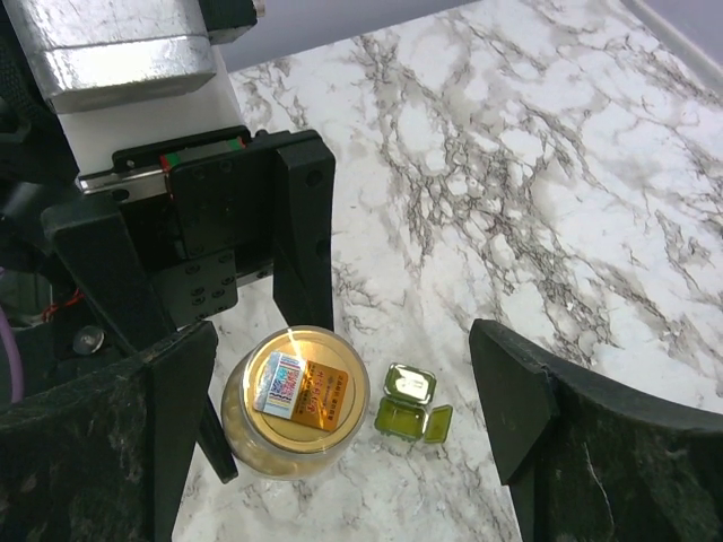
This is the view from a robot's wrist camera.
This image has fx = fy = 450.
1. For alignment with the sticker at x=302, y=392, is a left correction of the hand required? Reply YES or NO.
YES
